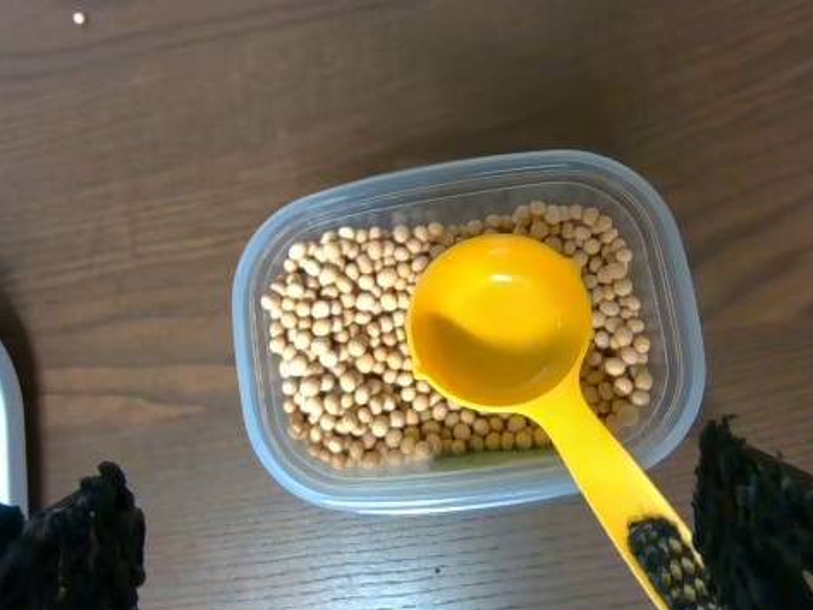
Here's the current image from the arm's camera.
Distance, please: fingertips to the yellow scoop. Round it. Say it as you would aloud.
Five inches.

